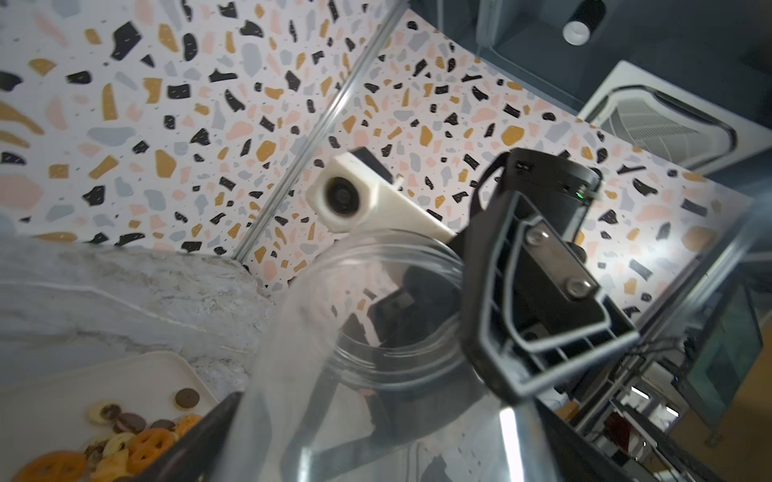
1. From this vantage point, how far off is the cream tray at pixel x=125, y=376?
approx. 0.358 m
2. After a 0.061 m push forward along its pointing axis, is the end effector still shy of the cookies at pixel x=138, y=442? Return a boolean.
true
3. For alignment with the cookies at pixel x=138, y=442, how much vertical motion in the tool frame does the gripper need?
down: 0.211 m
4. How should I move, left or right, to get my gripper in line with the cookies at pixel x=138, y=442?
left
5. teleop check: sideways distance from claw to the cream tray at pixel x=125, y=376?
left: 0.340 m
